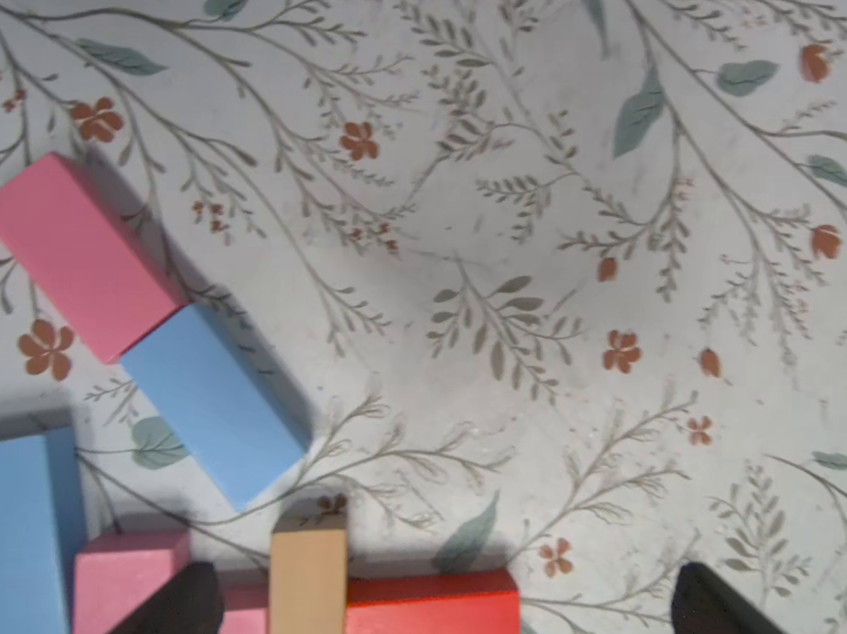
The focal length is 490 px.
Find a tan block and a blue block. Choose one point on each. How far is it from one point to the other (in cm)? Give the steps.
Tan block: at (306, 629), depth ≈ 15.9 cm
Blue block: at (12, 543), depth ≈ 14.8 cm
Gap in the image plane ≈ 9.2 cm
Depth gap = 15.9 - 14.8 = 1.1 cm
Straight-line distance = √(gap in the image plane² + depth gap²) = √(9.2² + 1.1²) = 9.3 cm
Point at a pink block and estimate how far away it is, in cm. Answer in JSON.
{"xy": [124, 576], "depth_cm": 15.2}
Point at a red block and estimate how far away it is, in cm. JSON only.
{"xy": [433, 632], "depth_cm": 16.6}
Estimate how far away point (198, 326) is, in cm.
15.8
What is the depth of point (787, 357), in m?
0.206
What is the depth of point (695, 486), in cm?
19.7
